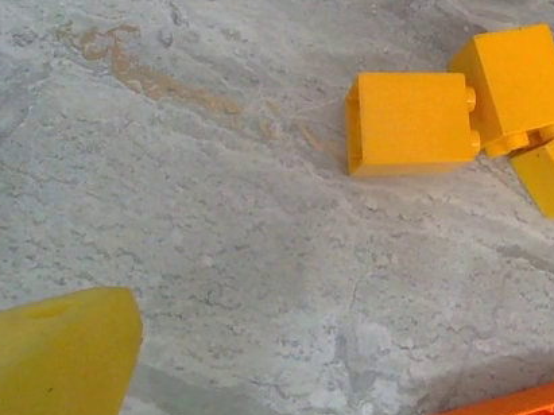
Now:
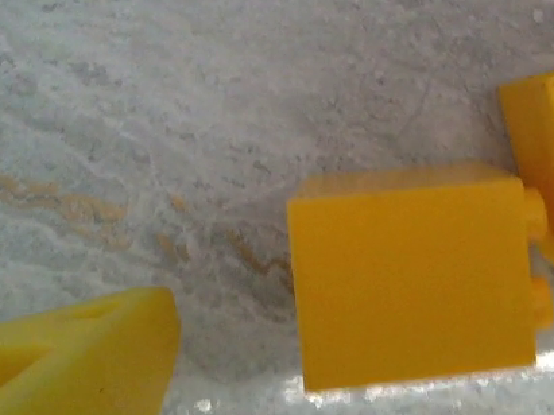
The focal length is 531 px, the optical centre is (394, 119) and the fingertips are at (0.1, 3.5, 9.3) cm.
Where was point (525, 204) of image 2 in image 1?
[466, 93]
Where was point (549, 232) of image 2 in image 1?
[476, 112]
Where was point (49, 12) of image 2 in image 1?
[211, 2]
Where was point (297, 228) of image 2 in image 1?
[362, 85]
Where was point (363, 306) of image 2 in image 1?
[392, 123]
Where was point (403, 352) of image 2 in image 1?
[410, 146]
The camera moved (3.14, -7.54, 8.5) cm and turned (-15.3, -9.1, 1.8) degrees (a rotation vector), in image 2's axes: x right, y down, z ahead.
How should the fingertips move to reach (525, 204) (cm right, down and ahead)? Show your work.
In image 1: (466, 93)
Lens distortion: small
With the camera's turn undone = (466, 93) rotated by (15.3, 9.1, -1.8) degrees = (558, -63)
Parallax in y = -63 - 204 = -267 px
Pixels from centre = -63 - 119 = -182 px
Depth = (focal length * move down - pixels from centre * move ahead) / parallax = (531 * (-7.54) - (-182) * 8.5) / (-267) = (-4003.74 - (-1547)) / (-267) = -2456.74 / (-267) = 9.2 cm
Right of the camera = (x - centre x) * depth / focal length = (525 - 394) * 9.2 / 531 = 2.3 cm
Down from the camera = (y - centre y) * depth / focal length = (204 - 119) * 9.2 / 531 = 1.5 cm
From the fingertips = (right, down, depth) - fingertips = (2.3, 1.5, 9.2) - (0.1, 3.5, 9.3) = (2.2, -2.0, -0.1) cm
Between the fingers? no
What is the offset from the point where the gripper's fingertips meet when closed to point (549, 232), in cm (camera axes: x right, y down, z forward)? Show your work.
In image 1: (476, 112)
Lens distortion: small
With the camera's turn undone = (476, 112) rotated by (15.3, 9.1, -1.8) degrees = (569, -42)
Parallax in y = -42 - 232 = -274 px
Pixels from centre = -42 - 119 = -161 px
Depth = (focal length * move down - pixels from centre * move ahead) / parallax = (531 * (-7.54) - (-161) * 8.5) / (-274) = (-4003.74 - (-1368.5)) / (-274) = -2635.24 / (-274) = 9.6 cm
Right of the camera = (x - centre x) * depth / focal length = (549 - 394) * 9.6 / 531 = 2.8 cm
Down from the camera = (y - centre y) * depth / focal length = (232 - 119) * 9.6 / 531 = 2.0 cm
From the fingertips = (right, down, depth) - fingertips = (2.8, 2.0, 9.6) - (0.1, 3.5, 9.3) = (2.7, -1.5, 0.3) cm
Between the fingers? maybe
